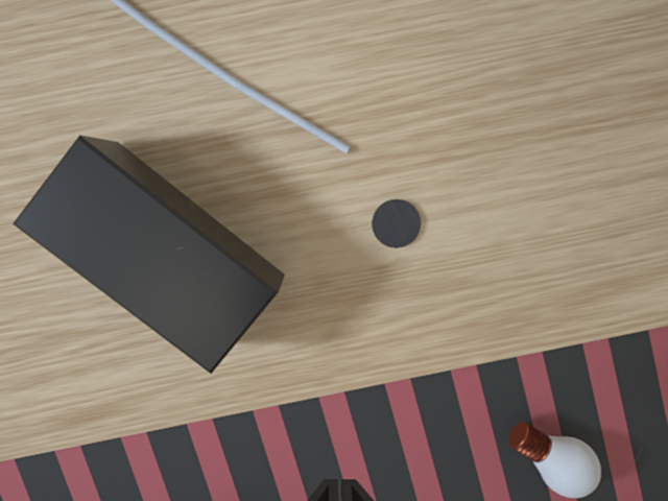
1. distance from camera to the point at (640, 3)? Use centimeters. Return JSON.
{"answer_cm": 20.3}
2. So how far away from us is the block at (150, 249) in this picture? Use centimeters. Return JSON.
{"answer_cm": 17.5}
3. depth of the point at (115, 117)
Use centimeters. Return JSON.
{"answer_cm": 20.4}
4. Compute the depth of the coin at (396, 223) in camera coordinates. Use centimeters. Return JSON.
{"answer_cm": 21.0}
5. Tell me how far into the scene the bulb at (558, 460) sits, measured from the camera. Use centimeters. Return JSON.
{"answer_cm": 20.8}
